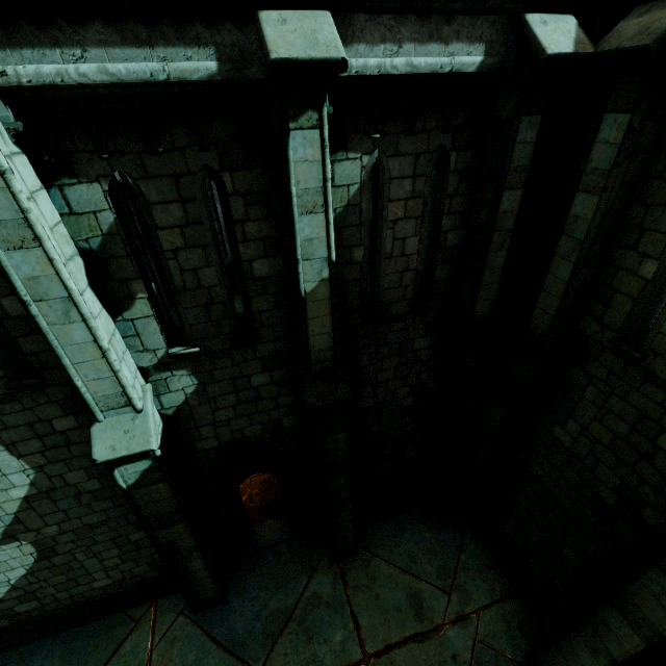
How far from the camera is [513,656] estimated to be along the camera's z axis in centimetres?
673

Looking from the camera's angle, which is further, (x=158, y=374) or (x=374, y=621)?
(x=374, y=621)

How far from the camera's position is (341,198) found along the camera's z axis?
4.74m

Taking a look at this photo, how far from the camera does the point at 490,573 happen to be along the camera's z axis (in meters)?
7.91

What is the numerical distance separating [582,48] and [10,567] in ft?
40.2

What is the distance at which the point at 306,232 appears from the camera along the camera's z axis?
4.38 m

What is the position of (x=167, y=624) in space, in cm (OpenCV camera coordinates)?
(-367, 646, 737)

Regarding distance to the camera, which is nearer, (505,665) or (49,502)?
(49,502)

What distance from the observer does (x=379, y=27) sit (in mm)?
3646

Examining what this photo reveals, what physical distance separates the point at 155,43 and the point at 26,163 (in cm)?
183

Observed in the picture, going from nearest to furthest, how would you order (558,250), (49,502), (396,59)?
1. (396,59)
2. (558,250)
3. (49,502)

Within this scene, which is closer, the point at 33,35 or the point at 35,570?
the point at 33,35

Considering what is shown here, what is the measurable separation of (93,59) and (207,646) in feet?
32.8

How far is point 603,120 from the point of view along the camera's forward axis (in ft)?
13.9

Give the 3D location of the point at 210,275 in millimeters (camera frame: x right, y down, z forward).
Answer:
(-1757, -830, 4785)

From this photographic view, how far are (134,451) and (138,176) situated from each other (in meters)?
3.81

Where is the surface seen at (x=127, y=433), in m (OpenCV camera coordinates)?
(-3.09, 1.51, 5.01)

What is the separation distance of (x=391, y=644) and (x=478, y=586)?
236 cm

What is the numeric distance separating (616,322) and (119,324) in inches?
288

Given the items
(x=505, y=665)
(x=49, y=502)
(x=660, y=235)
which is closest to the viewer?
(x=660, y=235)

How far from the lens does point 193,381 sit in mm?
5645

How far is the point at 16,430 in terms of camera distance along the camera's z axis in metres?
5.16

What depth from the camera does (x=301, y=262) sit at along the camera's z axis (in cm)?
457
